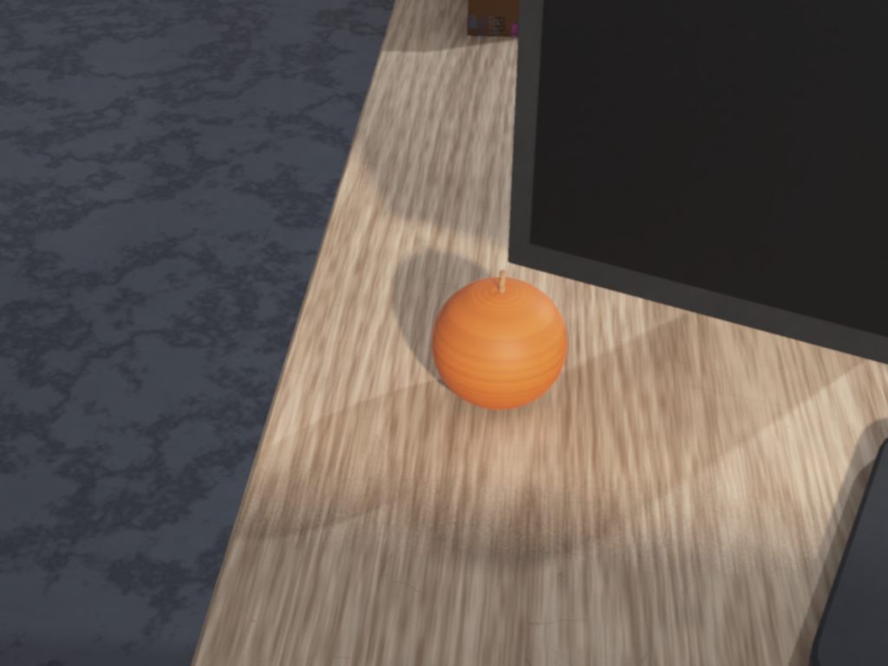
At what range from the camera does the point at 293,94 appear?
2605 mm

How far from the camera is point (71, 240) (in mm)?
2143

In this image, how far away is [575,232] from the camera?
0.480m

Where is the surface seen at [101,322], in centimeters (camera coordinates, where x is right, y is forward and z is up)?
(-51.6, 195.3, 1.6)

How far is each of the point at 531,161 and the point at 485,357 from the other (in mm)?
102

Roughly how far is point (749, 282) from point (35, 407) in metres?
1.492

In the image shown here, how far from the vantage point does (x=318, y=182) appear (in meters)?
2.312

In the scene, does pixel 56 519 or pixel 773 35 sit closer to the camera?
pixel 773 35

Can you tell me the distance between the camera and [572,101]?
45.2 centimetres

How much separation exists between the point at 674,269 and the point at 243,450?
130.7 centimetres

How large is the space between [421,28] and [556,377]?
1.454ft

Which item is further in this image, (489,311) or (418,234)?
(418,234)

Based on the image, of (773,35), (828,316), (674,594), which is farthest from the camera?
(674,594)

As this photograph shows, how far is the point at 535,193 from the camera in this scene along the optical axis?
0.479 metres

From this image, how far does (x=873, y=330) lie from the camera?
446 mm

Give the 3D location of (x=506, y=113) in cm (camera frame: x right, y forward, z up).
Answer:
(4.0, 82.1, 13.9)

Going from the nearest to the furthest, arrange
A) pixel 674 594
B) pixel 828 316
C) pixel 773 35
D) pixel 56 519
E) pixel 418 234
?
pixel 773 35 < pixel 828 316 < pixel 674 594 < pixel 418 234 < pixel 56 519

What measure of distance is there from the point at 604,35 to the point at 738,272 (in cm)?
9.6

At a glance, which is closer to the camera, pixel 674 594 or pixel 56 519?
pixel 674 594

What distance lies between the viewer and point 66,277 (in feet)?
6.736

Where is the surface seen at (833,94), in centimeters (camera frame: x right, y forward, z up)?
(12.3, 40.9, 7.5)

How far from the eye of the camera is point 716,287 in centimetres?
46.5

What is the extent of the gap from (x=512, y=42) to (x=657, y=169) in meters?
0.485
